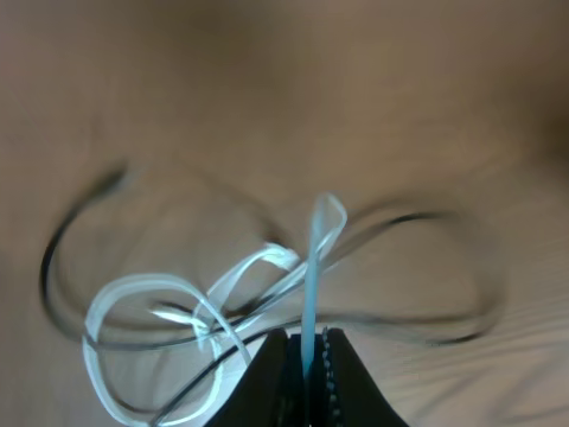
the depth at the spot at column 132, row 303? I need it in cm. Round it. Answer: 28
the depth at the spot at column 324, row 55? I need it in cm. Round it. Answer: 29
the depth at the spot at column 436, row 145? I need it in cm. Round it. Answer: 31
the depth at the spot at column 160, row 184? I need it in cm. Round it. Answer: 28
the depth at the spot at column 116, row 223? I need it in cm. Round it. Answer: 27
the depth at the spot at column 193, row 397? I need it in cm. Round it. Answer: 29
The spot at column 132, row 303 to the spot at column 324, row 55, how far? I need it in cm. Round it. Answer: 23
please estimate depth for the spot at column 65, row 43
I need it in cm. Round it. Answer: 26
